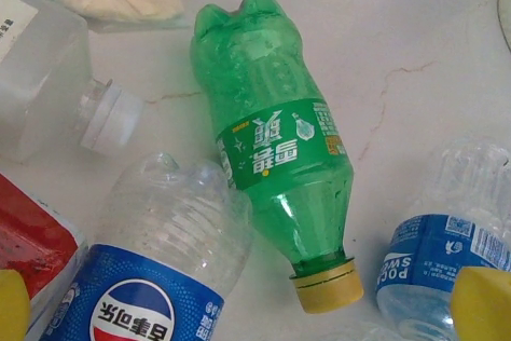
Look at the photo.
If an outpainting tool extended the scene outward past the green bottle near <281, 150>, away from the white cap near <114, 120>, which border would grow, left or right? -> Right.
If the white cap near <114, 120> tows the green bottle near <281, 150> behind it, which way is the pair heading in the image, right or left? -> Left.
